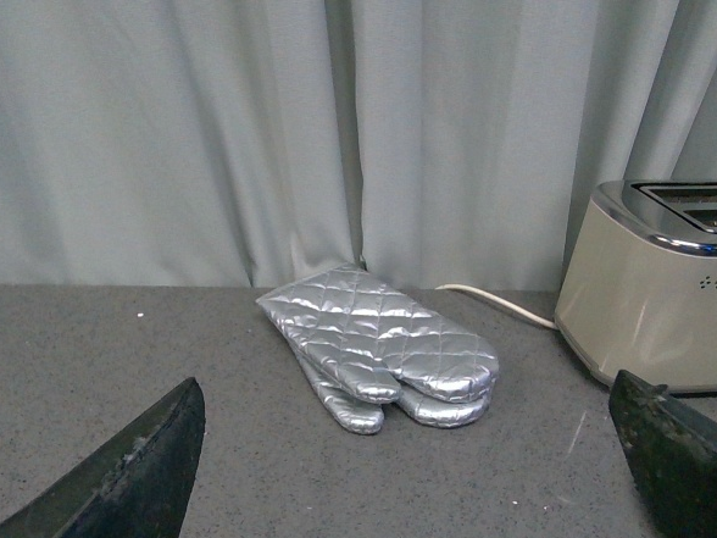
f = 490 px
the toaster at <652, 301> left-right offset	right 260mm
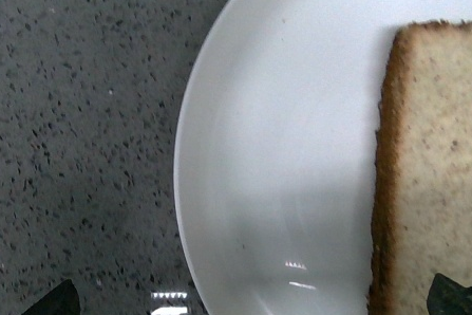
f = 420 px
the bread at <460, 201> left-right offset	right 69mm
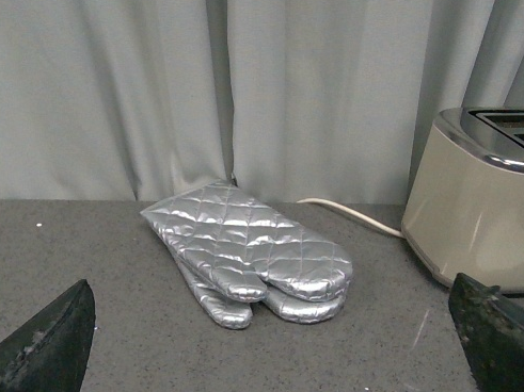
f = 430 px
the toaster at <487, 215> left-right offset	right 261mm
